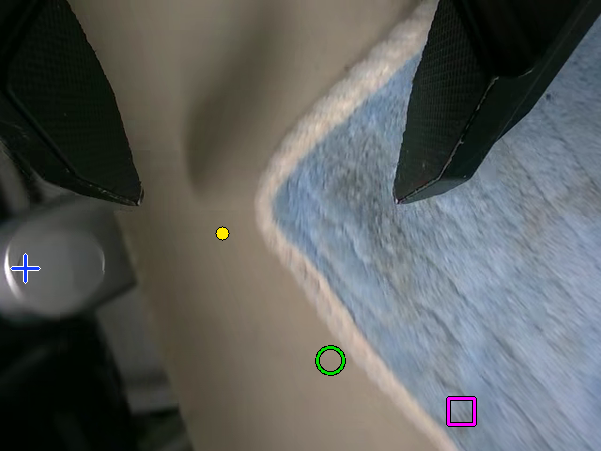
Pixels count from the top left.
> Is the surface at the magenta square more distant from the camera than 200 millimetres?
no
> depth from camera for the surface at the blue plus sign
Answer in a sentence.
The camera sees the surface at the blue plus sign at a depth of 265 millimetres.
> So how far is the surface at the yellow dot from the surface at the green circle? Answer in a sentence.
Measured in 3D, the distance from the surface at the yellow dot to the surface at the green circle is 54 millimetres.
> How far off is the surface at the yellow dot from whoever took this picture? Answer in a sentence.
The estimated depth of the surface at the yellow dot from the camera is 115 millimetres.
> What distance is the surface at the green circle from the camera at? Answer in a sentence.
The surface at the green circle is at a depth of 121 millimetres.
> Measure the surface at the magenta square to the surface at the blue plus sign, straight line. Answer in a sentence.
Measured in 3D, the distance from the surface at the magenta square to the surface at the blue plus sign is 293 millimetres.
